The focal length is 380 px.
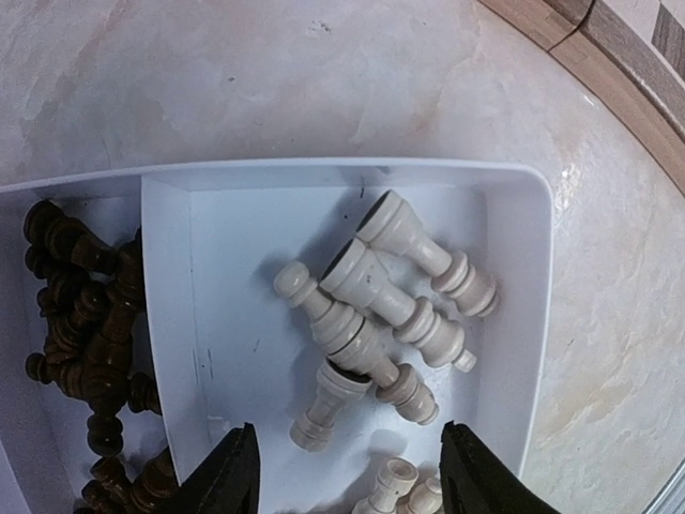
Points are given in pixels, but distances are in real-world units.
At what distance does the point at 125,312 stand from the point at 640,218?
0.200 m

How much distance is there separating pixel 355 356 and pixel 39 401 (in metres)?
0.140

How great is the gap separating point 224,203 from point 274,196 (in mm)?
17

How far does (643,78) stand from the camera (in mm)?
96

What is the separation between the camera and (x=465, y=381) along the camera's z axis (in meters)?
0.126

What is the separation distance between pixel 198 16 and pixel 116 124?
1.96 inches

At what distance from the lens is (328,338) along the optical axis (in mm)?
108

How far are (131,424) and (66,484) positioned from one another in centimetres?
6.3

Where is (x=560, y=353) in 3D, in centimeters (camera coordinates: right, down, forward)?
(8.5, 3.8, 12.9)

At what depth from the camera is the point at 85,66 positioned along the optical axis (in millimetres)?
111

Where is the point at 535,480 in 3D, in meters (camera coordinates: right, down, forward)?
(0.086, 0.100, 0.134)

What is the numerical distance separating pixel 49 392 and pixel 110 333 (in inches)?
2.41

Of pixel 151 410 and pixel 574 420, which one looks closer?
pixel 151 410

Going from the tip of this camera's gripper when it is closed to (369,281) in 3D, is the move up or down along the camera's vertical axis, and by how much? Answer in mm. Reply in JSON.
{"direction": "up", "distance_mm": 44}

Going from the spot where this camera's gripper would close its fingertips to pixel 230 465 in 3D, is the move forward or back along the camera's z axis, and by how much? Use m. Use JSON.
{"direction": "back", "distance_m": 0.019}

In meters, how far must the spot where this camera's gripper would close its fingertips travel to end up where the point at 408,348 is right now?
0.040

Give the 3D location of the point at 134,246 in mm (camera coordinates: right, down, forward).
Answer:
(-65, -3, 105)

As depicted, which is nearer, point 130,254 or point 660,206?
point 130,254

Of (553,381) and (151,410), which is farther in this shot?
(553,381)

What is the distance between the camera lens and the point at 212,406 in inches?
4.82

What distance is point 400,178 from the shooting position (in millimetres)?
103

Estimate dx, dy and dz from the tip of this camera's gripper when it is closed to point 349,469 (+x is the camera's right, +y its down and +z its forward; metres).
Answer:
(0.001, 0.027, 0.030)

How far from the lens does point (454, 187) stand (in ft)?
0.392

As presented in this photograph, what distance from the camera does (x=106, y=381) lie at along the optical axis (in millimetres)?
99

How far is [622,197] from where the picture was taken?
125 mm
